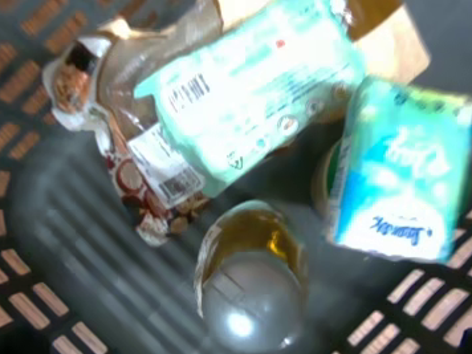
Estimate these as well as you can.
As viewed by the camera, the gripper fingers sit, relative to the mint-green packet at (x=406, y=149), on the left.
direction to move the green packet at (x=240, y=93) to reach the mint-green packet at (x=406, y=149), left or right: right
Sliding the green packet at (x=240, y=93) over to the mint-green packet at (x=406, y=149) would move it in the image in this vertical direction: down.
